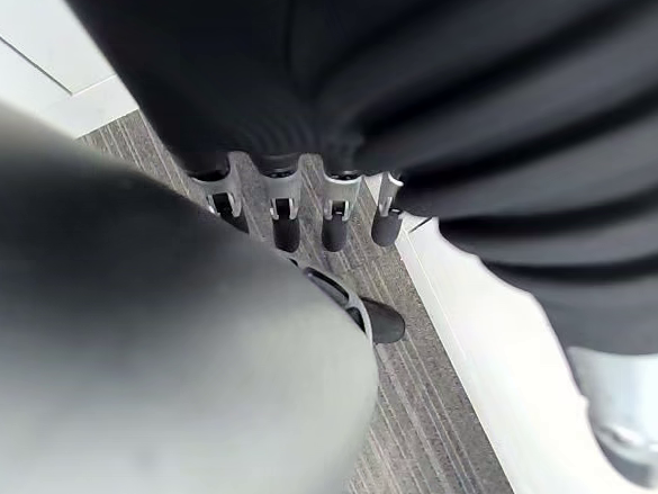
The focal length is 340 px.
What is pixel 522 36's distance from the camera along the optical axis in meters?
0.04

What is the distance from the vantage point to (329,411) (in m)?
0.09

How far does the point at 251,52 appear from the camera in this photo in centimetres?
6.0

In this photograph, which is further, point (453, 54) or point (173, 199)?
point (173, 199)

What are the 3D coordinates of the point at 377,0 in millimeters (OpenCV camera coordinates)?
(6, -33, 46)

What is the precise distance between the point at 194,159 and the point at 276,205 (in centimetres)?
6.0

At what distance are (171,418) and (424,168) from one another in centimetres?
6.4

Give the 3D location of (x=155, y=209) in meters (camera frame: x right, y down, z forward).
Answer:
(-0.039, -0.008, 0.078)

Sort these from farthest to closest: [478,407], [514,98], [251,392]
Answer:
[478,407]
[251,392]
[514,98]

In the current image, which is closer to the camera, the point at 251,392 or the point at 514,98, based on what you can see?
the point at 514,98

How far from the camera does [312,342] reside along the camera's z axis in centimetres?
9.3

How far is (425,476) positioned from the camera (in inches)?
23.87

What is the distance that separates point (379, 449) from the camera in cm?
61.0

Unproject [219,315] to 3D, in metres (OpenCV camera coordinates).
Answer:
(-0.023, 0.015, 0.074)

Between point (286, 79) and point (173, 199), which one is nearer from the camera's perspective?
point (286, 79)

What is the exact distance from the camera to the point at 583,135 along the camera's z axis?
0.158ft

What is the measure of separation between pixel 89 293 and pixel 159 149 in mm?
614

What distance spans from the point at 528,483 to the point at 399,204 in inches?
27.19

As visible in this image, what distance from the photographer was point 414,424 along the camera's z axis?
60.8 cm

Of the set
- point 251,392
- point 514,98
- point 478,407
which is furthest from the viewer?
point 478,407

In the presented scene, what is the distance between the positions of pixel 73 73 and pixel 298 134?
0.66 m

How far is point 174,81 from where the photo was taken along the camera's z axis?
0.231ft

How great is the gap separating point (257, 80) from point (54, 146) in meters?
0.05
